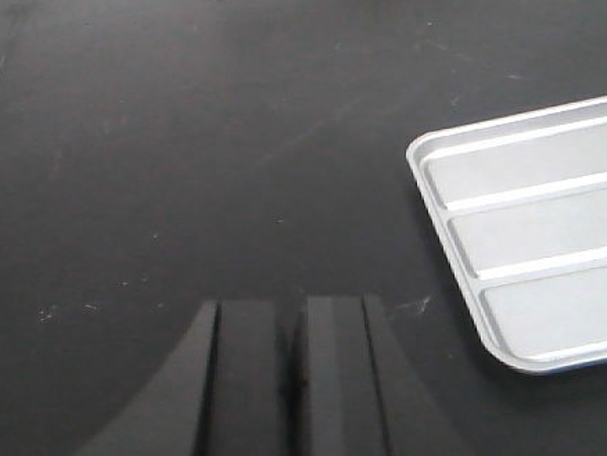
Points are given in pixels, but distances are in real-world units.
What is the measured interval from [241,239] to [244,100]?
0.127 m

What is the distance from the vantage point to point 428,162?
34.5 centimetres

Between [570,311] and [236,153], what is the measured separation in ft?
0.649

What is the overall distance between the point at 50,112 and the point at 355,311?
41.0 cm

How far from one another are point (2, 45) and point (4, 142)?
165 mm

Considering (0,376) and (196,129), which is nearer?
(0,376)

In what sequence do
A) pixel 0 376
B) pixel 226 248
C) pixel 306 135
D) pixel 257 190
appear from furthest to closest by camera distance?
1. pixel 306 135
2. pixel 257 190
3. pixel 226 248
4. pixel 0 376

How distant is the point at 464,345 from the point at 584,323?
0.147 feet

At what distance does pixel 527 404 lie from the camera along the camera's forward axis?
9.66 inches

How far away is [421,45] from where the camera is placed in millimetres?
437

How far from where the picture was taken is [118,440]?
78 mm

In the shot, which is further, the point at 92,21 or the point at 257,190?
the point at 92,21

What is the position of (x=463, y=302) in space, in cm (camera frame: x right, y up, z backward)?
(6.5, -3.0, -28.1)

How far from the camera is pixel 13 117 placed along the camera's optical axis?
46.7cm

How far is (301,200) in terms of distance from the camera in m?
0.346

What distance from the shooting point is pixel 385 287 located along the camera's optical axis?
29.5 cm

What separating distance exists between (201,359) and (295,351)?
14 millimetres

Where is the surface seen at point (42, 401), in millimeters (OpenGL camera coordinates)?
(-106, -70, -283)

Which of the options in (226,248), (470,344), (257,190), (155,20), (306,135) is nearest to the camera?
(470,344)

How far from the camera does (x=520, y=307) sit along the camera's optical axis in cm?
27.4

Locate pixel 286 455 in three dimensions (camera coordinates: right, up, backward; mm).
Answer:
(-2, -26, -82)

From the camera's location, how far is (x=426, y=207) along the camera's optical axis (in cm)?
32.5

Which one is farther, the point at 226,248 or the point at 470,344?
the point at 226,248
